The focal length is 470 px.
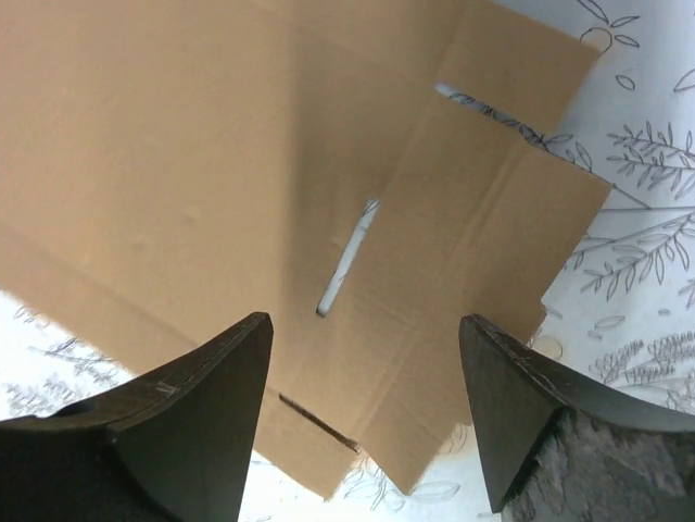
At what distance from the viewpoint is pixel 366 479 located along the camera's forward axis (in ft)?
0.639

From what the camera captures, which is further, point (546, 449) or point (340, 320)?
point (340, 320)

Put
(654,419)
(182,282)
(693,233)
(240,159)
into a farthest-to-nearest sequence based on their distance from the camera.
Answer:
(182,282) > (240,159) > (693,233) > (654,419)

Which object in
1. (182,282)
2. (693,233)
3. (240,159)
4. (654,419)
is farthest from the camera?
(182,282)

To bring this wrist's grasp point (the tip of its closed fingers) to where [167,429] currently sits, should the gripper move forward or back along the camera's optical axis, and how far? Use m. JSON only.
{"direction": "back", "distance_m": 0.073}

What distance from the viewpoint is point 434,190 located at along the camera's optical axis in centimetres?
15.5

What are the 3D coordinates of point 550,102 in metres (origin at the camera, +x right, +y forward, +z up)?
(0.061, 0.139, 0.048)

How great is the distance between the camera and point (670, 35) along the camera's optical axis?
0.127m

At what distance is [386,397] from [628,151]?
4.61 inches

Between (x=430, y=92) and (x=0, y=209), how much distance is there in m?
0.198

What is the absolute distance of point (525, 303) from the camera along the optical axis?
0.154m

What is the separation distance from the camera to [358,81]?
0.509ft

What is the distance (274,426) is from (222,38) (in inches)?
5.93

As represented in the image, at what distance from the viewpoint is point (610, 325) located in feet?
0.493

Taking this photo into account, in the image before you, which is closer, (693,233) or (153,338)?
(693,233)

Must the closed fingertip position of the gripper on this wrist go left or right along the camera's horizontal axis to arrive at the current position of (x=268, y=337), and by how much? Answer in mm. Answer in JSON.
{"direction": "left", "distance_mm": 30}

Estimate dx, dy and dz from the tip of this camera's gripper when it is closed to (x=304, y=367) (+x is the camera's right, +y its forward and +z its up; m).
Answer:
(-0.022, 0.037, -0.022)

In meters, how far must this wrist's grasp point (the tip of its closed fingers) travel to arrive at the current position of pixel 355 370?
0.038

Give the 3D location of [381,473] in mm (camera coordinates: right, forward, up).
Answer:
(14, 192, -88)

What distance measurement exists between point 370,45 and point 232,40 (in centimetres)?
5.0

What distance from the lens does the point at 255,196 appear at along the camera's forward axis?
0.579ft

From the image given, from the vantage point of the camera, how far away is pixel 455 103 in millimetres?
147

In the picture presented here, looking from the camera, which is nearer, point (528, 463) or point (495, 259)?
point (528, 463)

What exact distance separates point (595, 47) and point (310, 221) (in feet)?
0.346

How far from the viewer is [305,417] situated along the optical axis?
0.191m

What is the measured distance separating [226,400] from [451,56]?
0.118 metres

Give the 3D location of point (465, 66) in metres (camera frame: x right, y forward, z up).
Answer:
(0.037, 0.144, 0.060)
